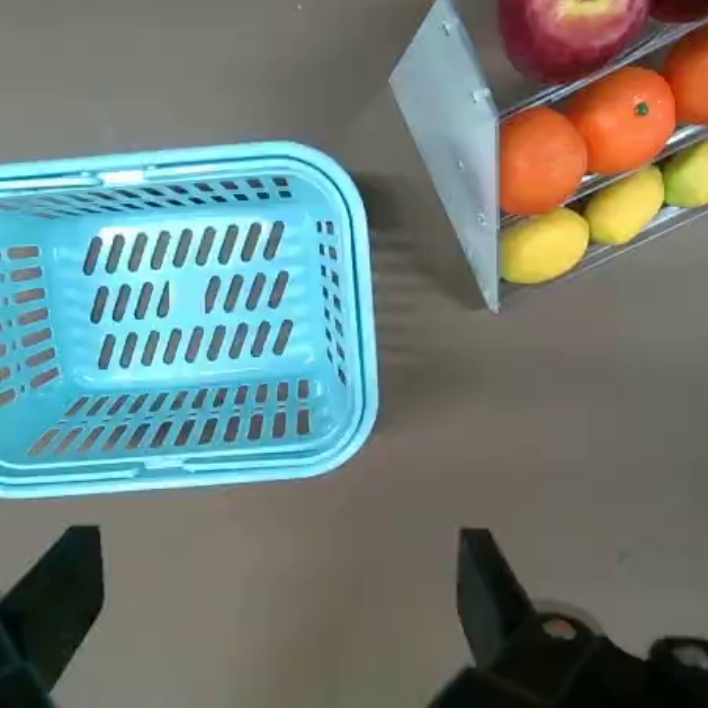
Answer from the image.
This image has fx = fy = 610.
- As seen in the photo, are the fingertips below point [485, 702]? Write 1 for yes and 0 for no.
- 0
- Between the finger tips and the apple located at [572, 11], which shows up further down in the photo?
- the finger tips
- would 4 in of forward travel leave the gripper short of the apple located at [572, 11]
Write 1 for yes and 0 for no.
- 1
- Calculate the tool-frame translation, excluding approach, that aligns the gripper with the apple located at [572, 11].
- 5.4 in to the right / 7.8 in up
